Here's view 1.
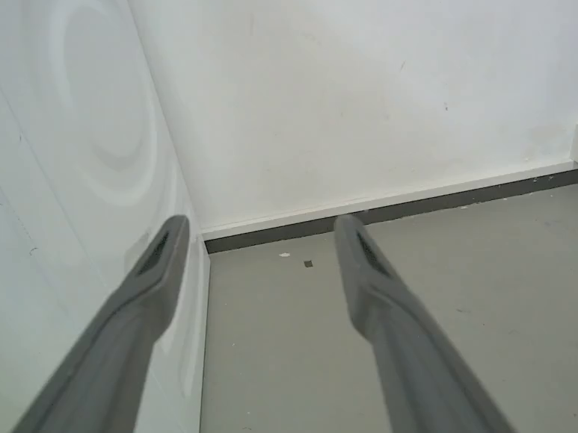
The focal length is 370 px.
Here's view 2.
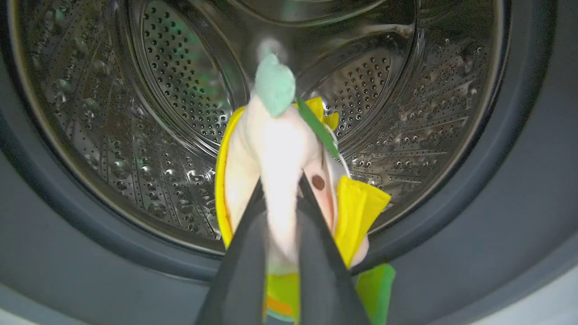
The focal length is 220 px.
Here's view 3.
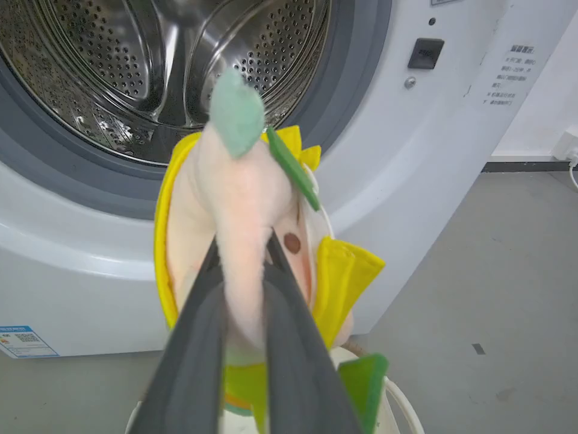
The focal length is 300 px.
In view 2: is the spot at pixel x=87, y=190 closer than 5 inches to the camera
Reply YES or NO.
NO
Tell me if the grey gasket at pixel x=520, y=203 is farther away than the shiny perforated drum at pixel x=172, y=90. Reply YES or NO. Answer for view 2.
NO
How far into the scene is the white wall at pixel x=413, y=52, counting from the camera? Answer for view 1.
27.8 inches
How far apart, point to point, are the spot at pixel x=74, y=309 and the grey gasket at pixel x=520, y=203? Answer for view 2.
10.5 inches
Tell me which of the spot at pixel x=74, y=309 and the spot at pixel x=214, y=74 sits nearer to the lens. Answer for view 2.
the spot at pixel x=74, y=309
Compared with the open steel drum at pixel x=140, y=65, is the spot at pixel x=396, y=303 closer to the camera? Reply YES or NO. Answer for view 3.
NO
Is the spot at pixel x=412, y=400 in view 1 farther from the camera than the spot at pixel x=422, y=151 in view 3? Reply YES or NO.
NO
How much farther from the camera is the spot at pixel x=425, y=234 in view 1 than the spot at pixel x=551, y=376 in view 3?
10.6 inches
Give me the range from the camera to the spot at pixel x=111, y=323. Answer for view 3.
15.2 inches
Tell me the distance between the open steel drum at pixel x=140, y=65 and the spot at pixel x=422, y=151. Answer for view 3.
21.2 inches
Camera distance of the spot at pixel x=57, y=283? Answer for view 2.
5.2 inches
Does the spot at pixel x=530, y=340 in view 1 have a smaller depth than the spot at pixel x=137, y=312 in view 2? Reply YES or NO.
NO
